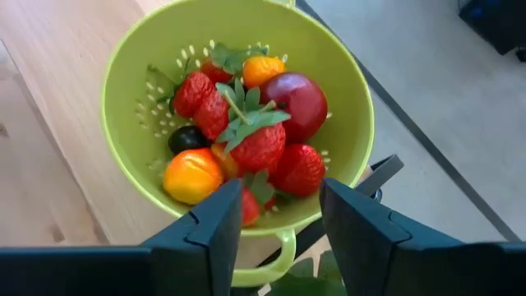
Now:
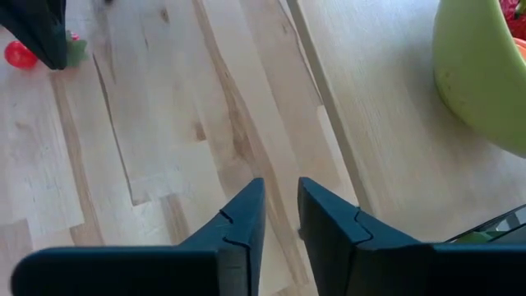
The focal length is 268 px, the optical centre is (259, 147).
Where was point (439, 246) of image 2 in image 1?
on the gripper
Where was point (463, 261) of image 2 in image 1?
on the gripper
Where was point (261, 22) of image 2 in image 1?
hidden
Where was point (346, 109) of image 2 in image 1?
[102, 208]
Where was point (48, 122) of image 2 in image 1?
out of view
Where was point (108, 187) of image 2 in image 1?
out of view
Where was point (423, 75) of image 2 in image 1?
hidden
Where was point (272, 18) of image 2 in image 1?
hidden
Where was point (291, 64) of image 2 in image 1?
hidden
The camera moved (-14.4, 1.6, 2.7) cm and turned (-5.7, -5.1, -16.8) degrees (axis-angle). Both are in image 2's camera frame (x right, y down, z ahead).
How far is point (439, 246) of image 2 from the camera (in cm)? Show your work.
In image 1: it moves with the camera, so can't triangulate
Depth ≈ 3.8 cm
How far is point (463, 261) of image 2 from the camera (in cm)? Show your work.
In image 1: it moves with the camera, so can't triangulate
Depth ≈ 3.5 cm
